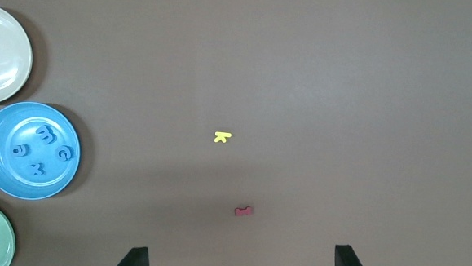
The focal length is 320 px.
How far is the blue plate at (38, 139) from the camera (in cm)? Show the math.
Actual size ≈ 19.3 cm
Edge pixels: (39, 104), (39, 198)
Apparent size = 198 − 104 = 94 px
Distance from the camera = focal length × actual size / apparent size = 320 × 19.3 / 94 = 65.7 cm
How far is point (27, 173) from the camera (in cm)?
65.3
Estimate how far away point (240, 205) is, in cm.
66.7
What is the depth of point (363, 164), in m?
0.664
